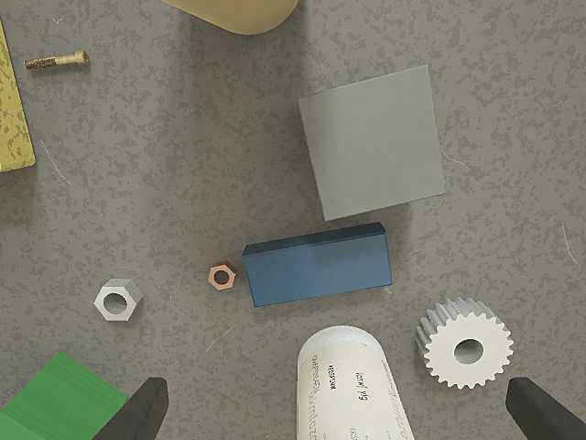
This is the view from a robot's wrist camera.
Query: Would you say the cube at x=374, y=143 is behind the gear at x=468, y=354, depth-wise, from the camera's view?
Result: nope
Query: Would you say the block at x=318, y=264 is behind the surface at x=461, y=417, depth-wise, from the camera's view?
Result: nope
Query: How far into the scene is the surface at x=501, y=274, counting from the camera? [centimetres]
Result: Roughly 20.8 cm from the viewpoint.
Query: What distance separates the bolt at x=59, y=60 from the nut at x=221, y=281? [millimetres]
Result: It's about 128 mm.
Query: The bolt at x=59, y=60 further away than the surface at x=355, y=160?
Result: yep
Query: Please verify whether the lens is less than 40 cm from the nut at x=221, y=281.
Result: yep
